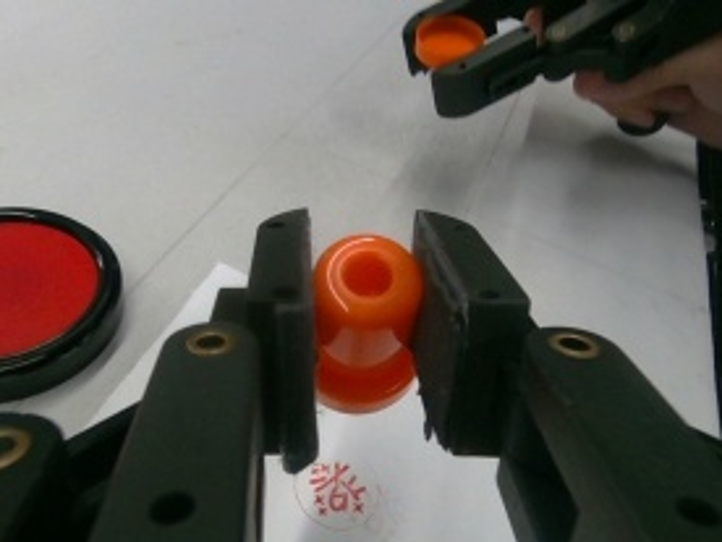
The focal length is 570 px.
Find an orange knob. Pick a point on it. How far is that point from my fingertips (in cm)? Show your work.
Where the fingertips would meet: at (346, 289), depth ≈ 10.8 cm
Orange knob: at (364, 271), depth ≈ 9.8 cm
Forward = object depth - fingertip depth = 9.8 - 10.8 = -1.0 cm
Right of the fingertips ≈ 0.3 cm
Down from the fingertips ≈ -0.3 cm
Distance = sqrt(forward^2 + right^2 + down^2) = sqrt((-1.0)^2 + 0.3^2 + (-0.3)^2) = 1.1 cm
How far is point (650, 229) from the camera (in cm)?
26.9
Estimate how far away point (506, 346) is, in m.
0.080
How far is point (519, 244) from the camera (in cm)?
24.3
